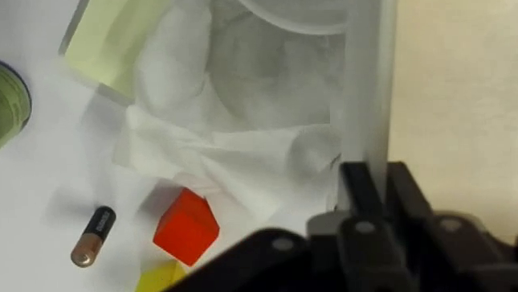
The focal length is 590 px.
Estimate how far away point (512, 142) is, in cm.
22.4
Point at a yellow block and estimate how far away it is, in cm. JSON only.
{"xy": [117, 17], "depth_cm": 31.6}
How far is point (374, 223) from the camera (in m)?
0.13
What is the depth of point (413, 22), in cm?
20.6
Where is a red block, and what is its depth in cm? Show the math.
Position in the image: (189, 228)
Edges: (168, 253), (207, 204)
Span in the image = √((207 - 168)² + (253 - 204)²) = 63 px
True span ≈ 3.6 cm
Depth = focal length · true span / span in the image = 590 · 3.6 / 63 = 33.7 cm
